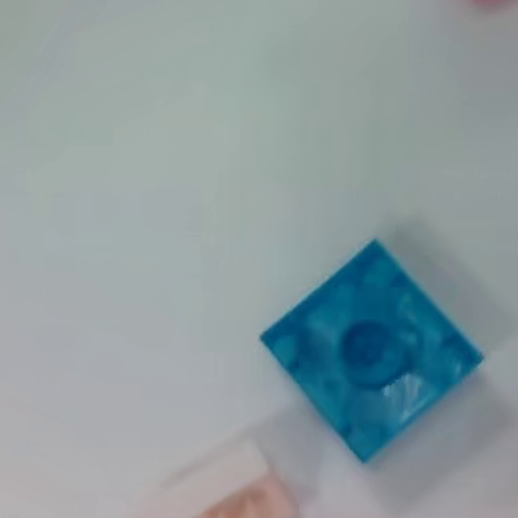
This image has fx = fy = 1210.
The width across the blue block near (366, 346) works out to 0.029m.
